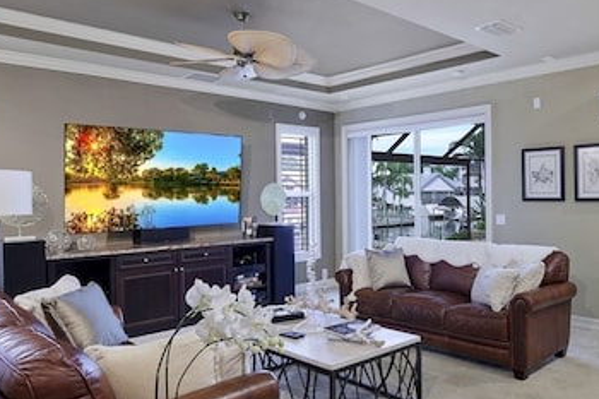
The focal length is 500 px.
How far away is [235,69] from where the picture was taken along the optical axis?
425 centimetres

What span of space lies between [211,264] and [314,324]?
257cm

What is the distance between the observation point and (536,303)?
3492 mm

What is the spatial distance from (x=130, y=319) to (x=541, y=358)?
12.9 ft

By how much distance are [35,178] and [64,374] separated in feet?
13.9

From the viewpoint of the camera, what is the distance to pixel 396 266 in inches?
190

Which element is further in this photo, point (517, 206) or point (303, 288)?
point (303, 288)

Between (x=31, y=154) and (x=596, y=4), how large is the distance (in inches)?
207

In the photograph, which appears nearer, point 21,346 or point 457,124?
point 21,346

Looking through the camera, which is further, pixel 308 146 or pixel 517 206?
pixel 308 146

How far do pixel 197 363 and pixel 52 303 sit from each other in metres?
1.42

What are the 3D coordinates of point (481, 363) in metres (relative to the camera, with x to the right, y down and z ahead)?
(1.50, 1.35, 3.89)

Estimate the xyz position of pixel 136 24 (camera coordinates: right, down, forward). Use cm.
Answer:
(-143, -158, 490)

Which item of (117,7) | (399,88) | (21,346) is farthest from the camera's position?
(399,88)

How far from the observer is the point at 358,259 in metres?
4.95

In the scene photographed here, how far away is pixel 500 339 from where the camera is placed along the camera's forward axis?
3579mm

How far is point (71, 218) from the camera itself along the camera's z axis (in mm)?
5569

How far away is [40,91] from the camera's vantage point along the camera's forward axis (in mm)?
5498

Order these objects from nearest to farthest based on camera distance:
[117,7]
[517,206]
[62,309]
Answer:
[62,309], [117,7], [517,206]

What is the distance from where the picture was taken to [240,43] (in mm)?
3826

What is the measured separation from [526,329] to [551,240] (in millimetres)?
1958

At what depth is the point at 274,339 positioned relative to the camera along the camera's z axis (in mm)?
1628

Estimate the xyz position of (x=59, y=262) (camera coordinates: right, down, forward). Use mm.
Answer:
(-2170, 592, 5135)
